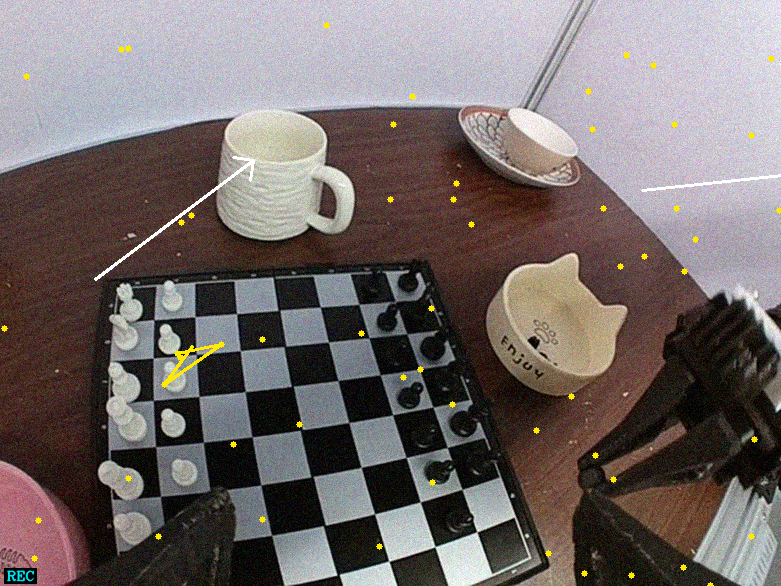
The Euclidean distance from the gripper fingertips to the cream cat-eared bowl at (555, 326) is 13 in.
